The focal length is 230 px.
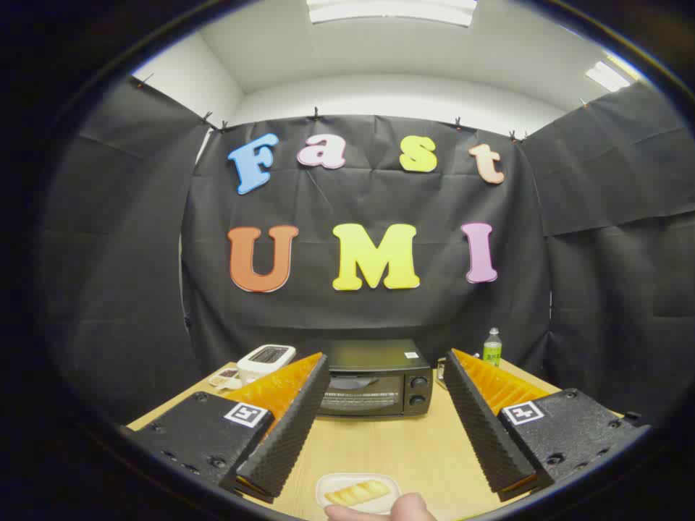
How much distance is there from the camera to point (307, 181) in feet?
3.116

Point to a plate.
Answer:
[334, 483]

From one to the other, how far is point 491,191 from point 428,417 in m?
1.115

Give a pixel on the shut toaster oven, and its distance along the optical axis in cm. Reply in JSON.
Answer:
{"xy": [375, 378], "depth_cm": 43.3}

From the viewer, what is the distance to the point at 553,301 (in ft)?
2.502

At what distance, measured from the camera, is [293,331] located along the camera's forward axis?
0.827 meters

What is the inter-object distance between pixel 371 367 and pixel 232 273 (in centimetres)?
69.0

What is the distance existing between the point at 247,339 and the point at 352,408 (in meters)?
0.560

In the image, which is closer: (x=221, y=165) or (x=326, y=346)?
(x=326, y=346)

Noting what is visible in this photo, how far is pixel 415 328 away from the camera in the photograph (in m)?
0.826

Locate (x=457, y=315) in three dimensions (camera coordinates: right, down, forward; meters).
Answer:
(0.439, 0.261, 0.845)

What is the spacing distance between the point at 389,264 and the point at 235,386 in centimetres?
75.4

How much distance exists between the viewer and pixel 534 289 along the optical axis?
0.806m

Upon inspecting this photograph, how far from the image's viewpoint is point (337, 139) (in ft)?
3.216

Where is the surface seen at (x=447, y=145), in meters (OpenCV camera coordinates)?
(0.498, -0.711, 1.001)

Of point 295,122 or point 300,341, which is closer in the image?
point 300,341

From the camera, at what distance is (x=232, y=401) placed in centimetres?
7.1

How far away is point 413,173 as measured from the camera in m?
0.968

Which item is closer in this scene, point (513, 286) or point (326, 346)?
point (326, 346)
